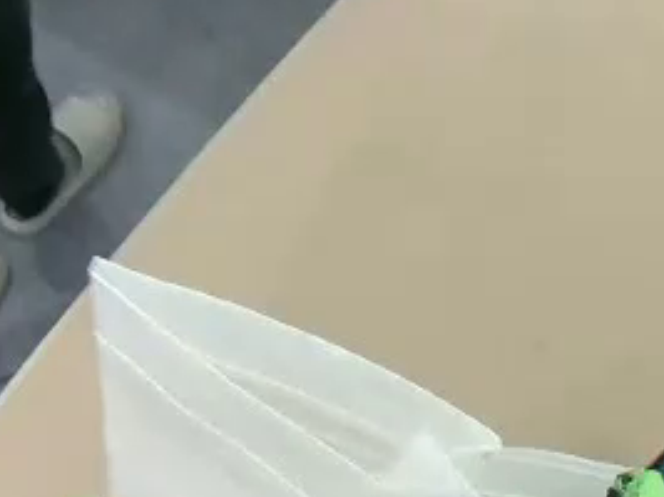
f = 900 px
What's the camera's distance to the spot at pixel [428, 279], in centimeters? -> 47.5
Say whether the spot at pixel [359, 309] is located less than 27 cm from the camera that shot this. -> no
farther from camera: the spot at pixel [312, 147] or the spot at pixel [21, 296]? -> spot at pixel [21, 296]
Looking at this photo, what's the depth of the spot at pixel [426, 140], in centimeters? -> 51.9
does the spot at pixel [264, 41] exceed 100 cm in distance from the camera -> yes
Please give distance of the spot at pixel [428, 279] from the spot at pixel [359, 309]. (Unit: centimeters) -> 4.3
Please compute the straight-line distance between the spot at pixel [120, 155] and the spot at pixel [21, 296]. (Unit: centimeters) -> 31.6
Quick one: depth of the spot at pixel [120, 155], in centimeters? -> 157.2
